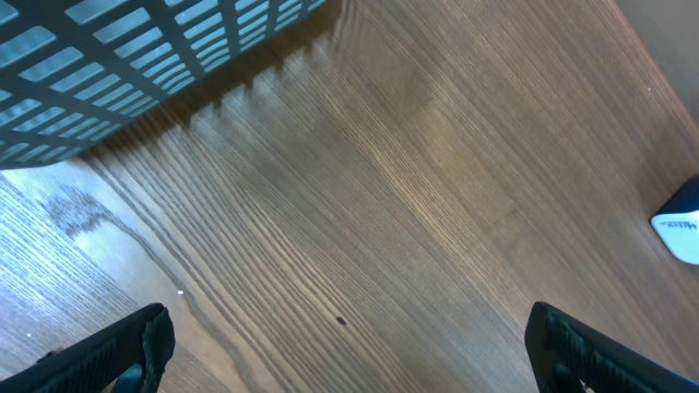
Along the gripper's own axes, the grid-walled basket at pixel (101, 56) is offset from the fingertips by 12.7 centimeters to the left, 5.8 centimeters up and 12.2 centimeters forward.
